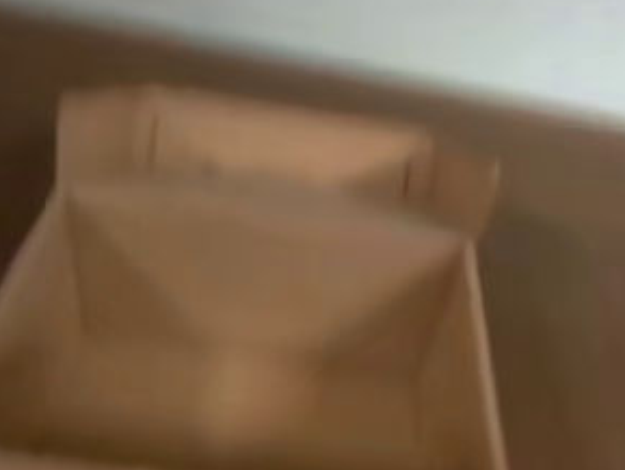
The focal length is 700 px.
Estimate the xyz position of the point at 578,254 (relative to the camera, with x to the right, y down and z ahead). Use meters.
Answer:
(0.186, 0.014, 0.487)

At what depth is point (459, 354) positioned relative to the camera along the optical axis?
0.32 m

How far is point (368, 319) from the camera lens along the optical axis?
0.36m

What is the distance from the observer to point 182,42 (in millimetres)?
628

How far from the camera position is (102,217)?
33.8cm

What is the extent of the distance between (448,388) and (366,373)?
0.238 feet

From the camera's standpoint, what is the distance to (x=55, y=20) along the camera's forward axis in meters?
0.63

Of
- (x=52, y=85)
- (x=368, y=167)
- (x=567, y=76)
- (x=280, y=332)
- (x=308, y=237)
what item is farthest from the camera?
(x=567, y=76)

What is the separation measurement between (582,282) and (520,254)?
0.147 ft

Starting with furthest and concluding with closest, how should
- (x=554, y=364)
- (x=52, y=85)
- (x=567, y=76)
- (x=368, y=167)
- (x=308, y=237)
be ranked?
(x=567, y=76), (x=52, y=85), (x=368, y=167), (x=554, y=364), (x=308, y=237)

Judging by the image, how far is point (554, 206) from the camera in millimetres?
523

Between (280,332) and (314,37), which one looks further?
(314,37)

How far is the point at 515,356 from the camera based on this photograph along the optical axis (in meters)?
0.41

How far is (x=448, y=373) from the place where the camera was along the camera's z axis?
32.9cm

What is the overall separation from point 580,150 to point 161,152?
344mm

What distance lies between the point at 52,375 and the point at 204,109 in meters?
0.19

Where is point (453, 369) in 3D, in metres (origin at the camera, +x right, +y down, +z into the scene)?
(0.066, 0.062, 0.325)

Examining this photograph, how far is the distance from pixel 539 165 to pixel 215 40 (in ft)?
1.00

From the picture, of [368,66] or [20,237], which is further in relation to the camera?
[368,66]

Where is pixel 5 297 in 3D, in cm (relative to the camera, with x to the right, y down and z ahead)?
(-12.4, 2.5, 28.5)

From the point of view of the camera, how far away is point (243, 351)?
39.0 centimetres

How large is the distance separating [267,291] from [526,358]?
16.6 centimetres

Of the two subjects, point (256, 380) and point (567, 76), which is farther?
point (567, 76)
